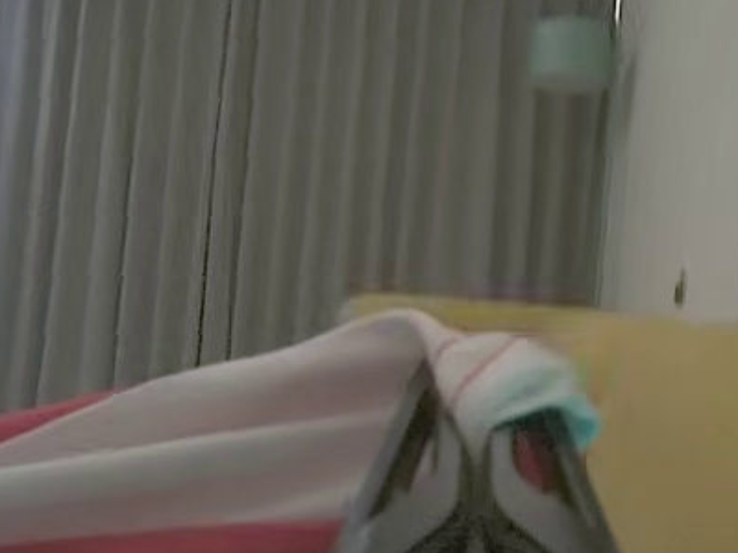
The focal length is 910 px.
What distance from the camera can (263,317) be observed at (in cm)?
371.7

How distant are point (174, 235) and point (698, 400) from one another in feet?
10.108

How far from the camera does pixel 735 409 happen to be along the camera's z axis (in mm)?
784

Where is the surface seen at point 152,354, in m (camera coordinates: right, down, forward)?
(-0.850, 0.311, 3.724)

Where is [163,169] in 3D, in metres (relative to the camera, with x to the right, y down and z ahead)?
(-0.812, -0.427, 3.777)

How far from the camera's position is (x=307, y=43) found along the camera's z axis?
12.316 feet

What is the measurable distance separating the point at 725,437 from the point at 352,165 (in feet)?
9.956

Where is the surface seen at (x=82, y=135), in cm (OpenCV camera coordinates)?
(-113.6, -55.9, 380.9)

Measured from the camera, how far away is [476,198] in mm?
3675

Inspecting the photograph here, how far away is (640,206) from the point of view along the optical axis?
2790mm

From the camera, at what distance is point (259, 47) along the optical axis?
3.769 meters

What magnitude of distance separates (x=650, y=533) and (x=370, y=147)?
288.0 cm

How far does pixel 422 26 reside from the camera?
3722mm

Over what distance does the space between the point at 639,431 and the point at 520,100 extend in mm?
2733

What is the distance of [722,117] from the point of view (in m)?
1.953

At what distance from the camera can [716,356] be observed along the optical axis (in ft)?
3.160
